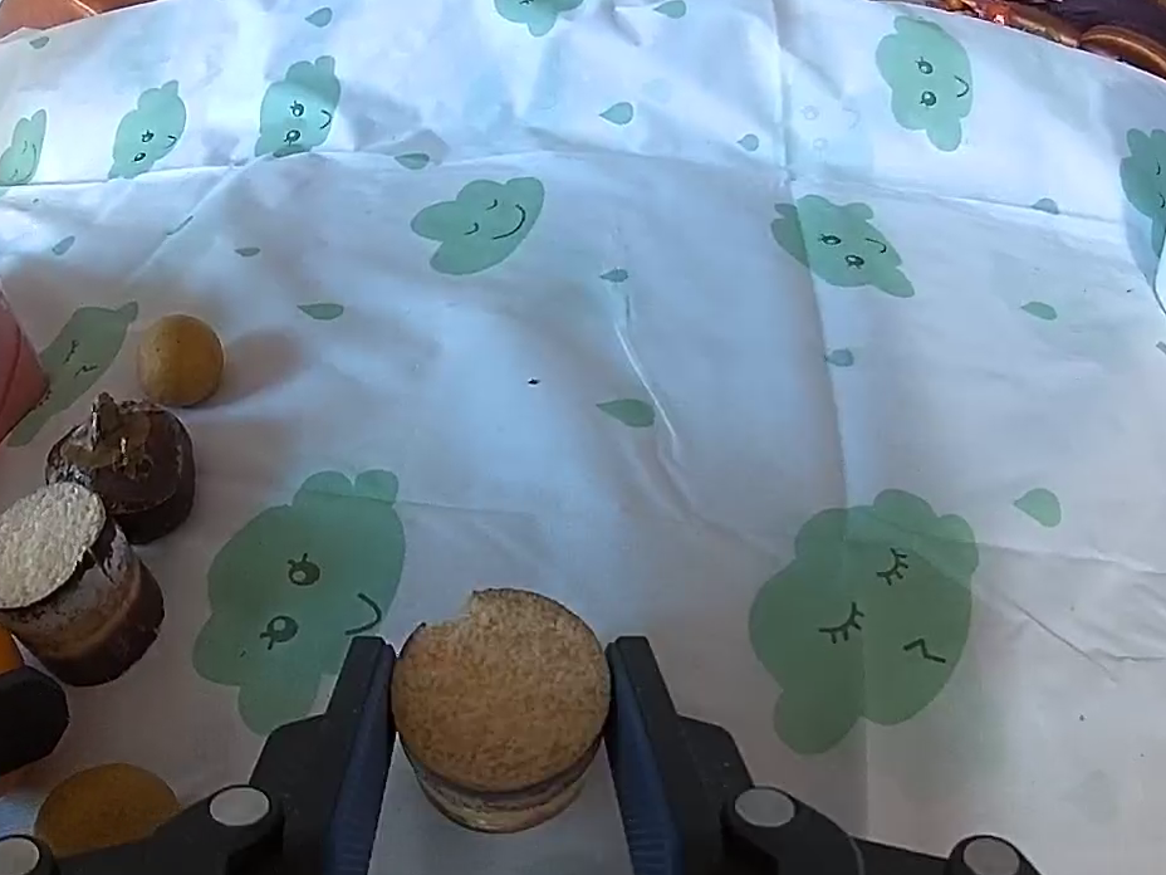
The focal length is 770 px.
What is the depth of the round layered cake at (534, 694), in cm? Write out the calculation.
True span ≈ 3.2 cm
Opposite edges: (406, 755), (606, 661)
Apparent span = √((606 - 406)² + (755 - 661)²) = 221 px
Depth = focal length × true span / apparent span = 770 × 3.2 / 221 = 11.1 cm
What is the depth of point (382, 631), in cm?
15.0
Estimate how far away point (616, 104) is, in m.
0.30
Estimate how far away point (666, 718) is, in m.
0.10
